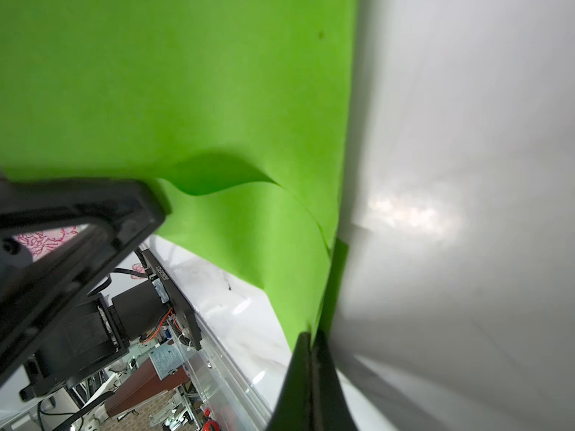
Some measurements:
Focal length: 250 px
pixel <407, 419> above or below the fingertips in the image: below
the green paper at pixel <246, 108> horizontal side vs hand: left
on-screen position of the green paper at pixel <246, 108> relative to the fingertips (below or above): above
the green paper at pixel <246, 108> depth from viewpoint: 5.4 centimetres
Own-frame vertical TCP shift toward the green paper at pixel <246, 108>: up
